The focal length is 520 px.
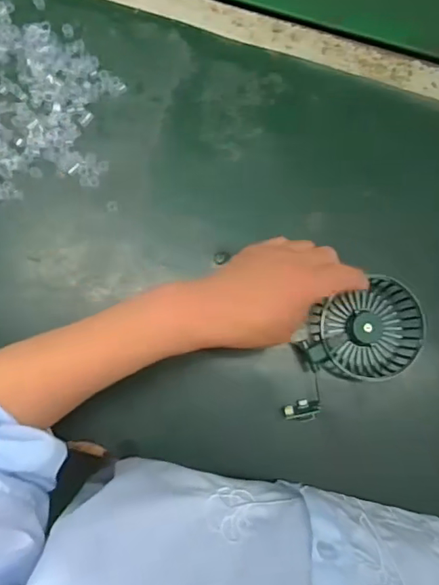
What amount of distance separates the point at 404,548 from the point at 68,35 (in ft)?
1.67

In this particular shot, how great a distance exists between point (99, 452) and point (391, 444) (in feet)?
0.84

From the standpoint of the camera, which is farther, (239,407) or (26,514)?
(239,407)

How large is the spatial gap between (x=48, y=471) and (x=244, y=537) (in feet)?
0.46

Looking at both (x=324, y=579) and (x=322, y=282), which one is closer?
(x=324, y=579)

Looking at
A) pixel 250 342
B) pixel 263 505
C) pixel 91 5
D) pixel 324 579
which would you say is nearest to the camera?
pixel 324 579

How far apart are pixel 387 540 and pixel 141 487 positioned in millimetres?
167

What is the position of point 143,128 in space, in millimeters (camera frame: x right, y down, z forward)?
(-70, -151, 485)

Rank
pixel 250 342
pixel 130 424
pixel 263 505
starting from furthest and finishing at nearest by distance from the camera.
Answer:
pixel 130 424
pixel 250 342
pixel 263 505

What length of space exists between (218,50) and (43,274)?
267 millimetres

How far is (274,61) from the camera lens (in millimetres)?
498

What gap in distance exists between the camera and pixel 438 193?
49.0 centimetres

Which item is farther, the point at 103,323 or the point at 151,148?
the point at 151,148

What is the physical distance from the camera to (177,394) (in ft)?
1.52

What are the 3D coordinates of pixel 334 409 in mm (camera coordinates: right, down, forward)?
(105, 107, 471)

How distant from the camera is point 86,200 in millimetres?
479

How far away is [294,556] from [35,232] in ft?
1.13

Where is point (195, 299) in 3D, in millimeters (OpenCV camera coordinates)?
(-18, 5, 388)

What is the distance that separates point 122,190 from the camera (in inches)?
18.88

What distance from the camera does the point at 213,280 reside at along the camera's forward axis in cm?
39.4

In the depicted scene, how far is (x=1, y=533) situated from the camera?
28.6 cm

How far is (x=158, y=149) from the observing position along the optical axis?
1.587ft

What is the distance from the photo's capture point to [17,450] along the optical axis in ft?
1.11
